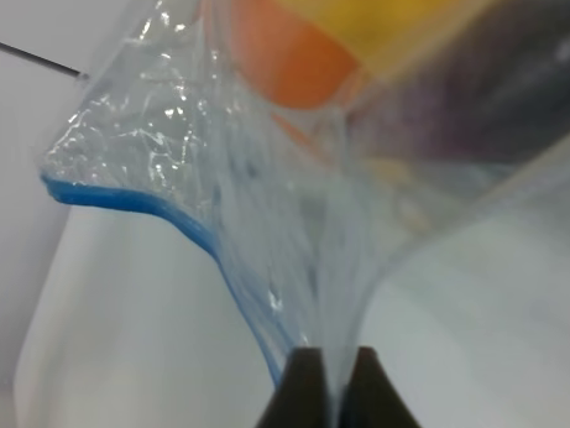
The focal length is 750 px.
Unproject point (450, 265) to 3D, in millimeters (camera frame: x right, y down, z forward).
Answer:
(51, 16, 230)

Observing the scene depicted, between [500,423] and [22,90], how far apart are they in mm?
649

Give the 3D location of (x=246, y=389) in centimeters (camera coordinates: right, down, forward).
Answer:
(-1.7, 7.6, 32.9)

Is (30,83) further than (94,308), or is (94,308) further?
(30,83)

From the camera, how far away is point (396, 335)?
244 millimetres

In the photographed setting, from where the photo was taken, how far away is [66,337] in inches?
24.29

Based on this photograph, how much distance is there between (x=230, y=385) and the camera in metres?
0.342

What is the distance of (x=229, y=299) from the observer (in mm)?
367

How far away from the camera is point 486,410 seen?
0.666ft

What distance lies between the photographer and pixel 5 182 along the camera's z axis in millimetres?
772

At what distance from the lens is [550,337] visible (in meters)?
0.190

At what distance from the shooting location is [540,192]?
0.207 m

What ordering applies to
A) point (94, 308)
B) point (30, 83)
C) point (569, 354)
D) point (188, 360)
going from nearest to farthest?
point (569, 354) < point (188, 360) < point (94, 308) < point (30, 83)

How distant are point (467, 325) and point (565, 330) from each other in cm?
3.5

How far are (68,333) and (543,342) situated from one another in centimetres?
49.0

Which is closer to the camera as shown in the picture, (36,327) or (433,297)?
(433,297)

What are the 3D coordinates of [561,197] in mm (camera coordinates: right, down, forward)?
(74, -4, 199)

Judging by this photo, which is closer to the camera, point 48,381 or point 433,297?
point 433,297

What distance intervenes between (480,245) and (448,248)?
0.050 ft

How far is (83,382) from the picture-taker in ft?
1.783

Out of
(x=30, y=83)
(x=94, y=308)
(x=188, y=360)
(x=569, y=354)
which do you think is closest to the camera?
(x=569, y=354)

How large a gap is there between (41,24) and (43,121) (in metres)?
0.096
